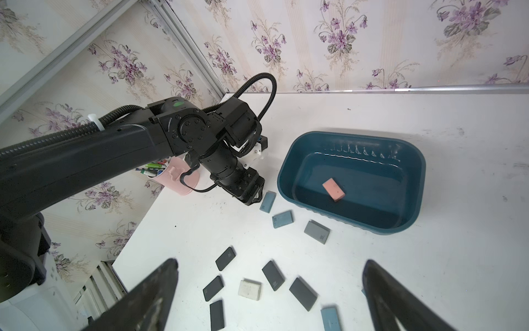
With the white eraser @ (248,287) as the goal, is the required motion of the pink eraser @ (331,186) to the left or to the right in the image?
left
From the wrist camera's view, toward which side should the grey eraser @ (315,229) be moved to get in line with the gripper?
left
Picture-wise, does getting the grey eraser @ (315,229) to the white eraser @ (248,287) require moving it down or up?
down
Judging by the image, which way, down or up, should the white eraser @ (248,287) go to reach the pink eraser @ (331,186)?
up
